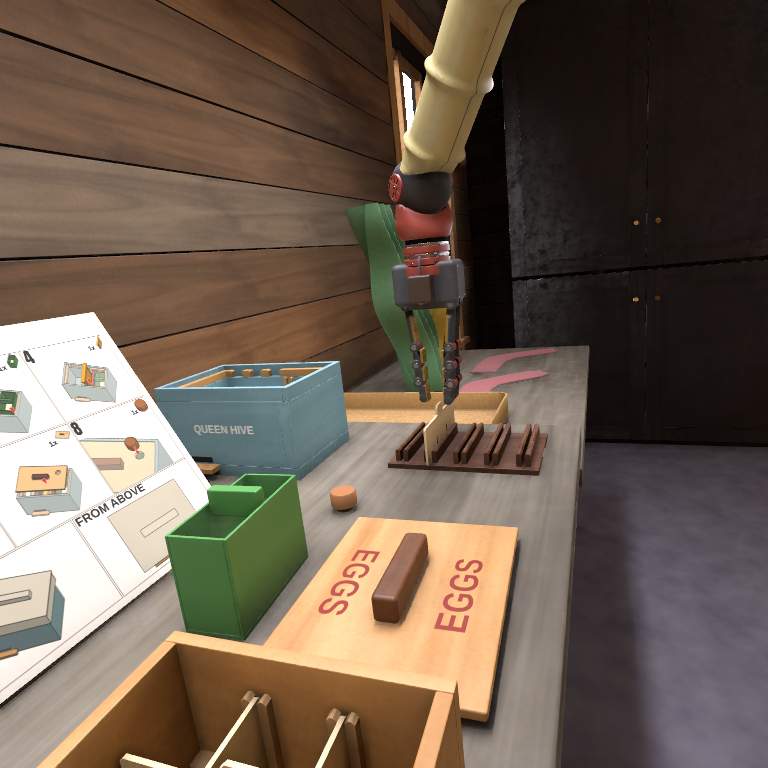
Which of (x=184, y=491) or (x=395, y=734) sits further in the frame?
(x=184, y=491)

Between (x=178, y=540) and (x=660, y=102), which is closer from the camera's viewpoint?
(x=178, y=540)

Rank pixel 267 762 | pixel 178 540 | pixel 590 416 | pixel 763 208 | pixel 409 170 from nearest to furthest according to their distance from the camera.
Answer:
pixel 267 762 < pixel 178 540 < pixel 409 170 < pixel 763 208 < pixel 590 416

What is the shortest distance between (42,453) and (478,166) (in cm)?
299.7

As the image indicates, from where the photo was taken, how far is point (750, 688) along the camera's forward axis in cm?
122.9

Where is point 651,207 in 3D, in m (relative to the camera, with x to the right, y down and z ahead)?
(1.225, -0.809, 2.402)

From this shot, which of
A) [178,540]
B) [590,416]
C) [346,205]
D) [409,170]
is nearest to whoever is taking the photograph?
[178,540]

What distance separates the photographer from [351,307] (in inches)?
63.00

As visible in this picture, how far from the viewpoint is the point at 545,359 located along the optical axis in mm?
1689

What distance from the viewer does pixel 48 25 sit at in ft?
2.36

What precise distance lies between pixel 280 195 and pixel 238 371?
0.53m

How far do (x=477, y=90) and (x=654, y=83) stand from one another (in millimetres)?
2251

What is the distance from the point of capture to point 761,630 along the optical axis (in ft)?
4.58

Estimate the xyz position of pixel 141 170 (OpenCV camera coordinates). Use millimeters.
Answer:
(-400, -352, 864)

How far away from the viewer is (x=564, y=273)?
8.679ft

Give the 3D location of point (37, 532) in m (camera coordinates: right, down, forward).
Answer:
(-0.304, 0.130, 0.460)

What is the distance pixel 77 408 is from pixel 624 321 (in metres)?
2.54

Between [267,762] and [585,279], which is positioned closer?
[267,762]

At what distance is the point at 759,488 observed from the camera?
6.987 feet

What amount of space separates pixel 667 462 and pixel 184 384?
233.5 centimetres

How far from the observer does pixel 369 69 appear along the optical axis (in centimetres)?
174.7

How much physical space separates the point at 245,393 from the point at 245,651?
0.48 m

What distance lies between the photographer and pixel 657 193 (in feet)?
7.81
